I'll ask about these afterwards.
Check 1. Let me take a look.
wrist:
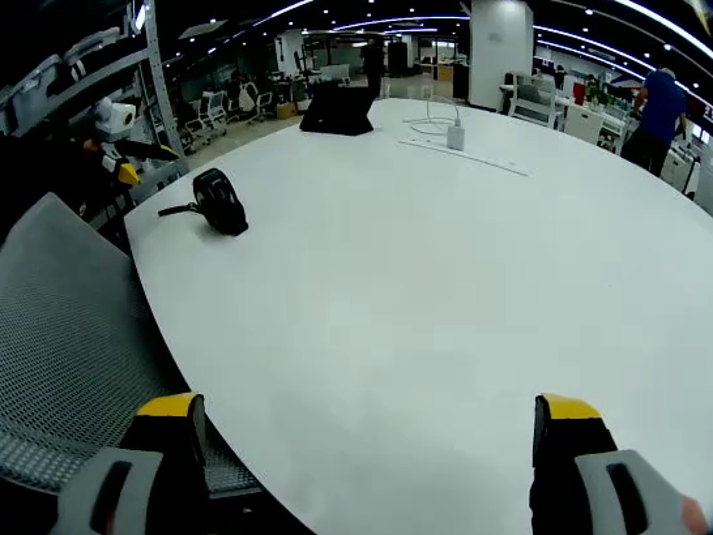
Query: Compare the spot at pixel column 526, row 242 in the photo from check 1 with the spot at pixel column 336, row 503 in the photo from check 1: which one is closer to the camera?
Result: the spot at pixel column 336, row 503 in the photo from check 1
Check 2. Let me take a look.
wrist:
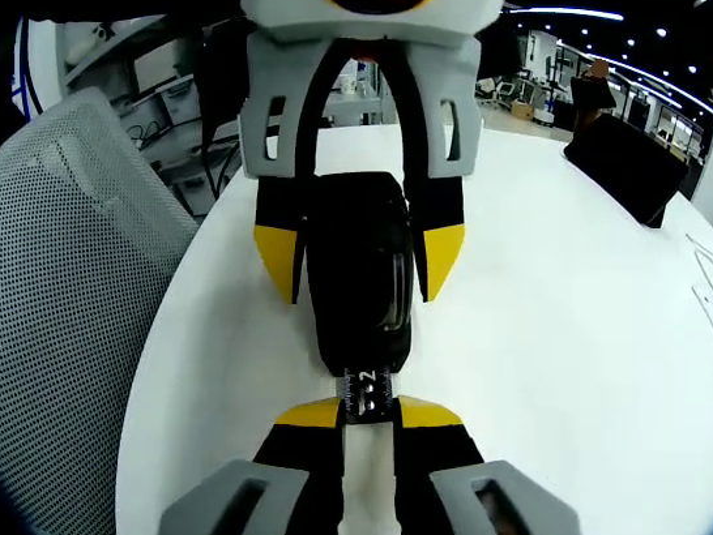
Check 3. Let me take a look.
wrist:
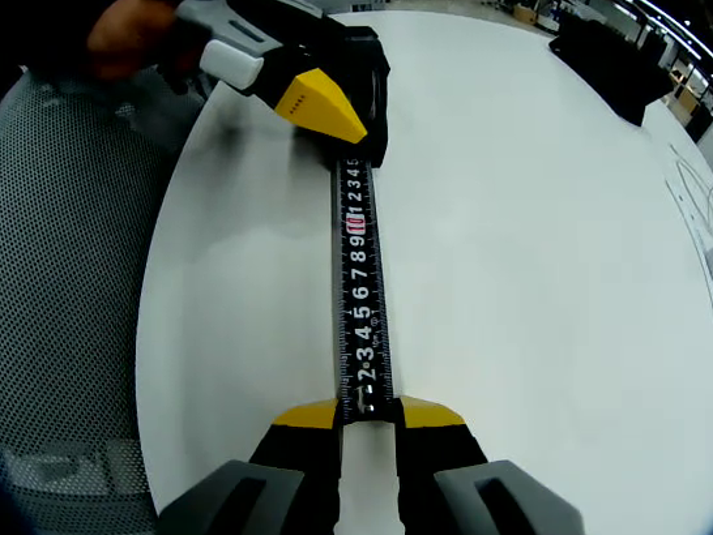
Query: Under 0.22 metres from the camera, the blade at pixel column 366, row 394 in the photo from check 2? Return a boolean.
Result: true
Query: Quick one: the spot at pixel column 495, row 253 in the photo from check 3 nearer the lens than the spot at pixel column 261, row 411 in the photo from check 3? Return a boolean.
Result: false
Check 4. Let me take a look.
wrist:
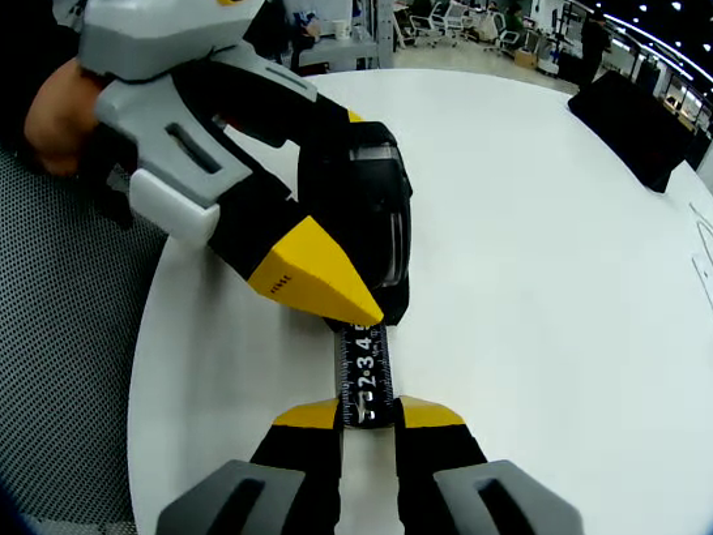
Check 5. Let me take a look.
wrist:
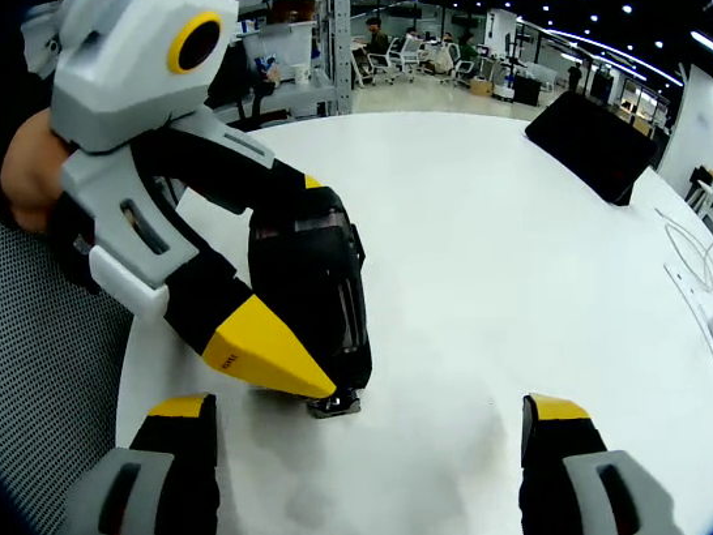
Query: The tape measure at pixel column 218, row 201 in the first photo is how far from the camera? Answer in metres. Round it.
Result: about 0.34 metres
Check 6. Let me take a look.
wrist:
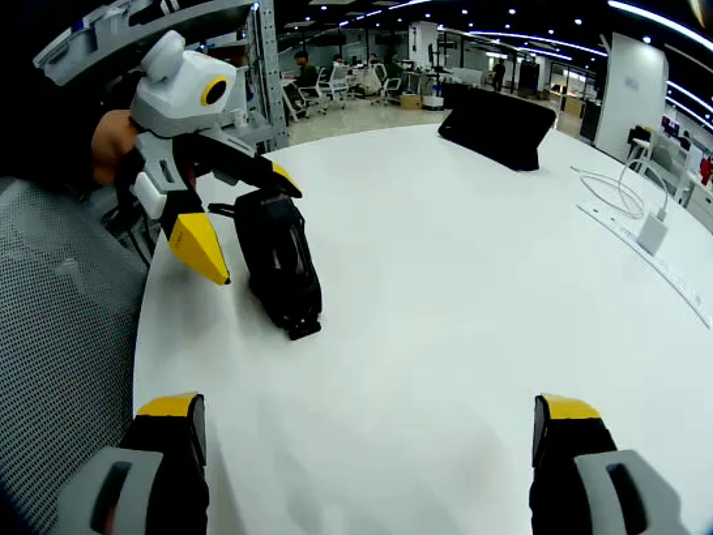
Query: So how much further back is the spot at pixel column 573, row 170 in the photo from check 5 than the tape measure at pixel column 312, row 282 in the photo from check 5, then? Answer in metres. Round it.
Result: about 0.22 metres
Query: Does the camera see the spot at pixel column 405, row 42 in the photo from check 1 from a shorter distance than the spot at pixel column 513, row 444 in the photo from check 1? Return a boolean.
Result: false
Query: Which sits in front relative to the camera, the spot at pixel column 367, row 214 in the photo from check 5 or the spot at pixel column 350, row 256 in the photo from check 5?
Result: the spot at pixel column 350, row 256 in the photo from check 5
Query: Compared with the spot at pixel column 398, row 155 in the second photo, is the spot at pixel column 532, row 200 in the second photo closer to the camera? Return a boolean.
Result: true
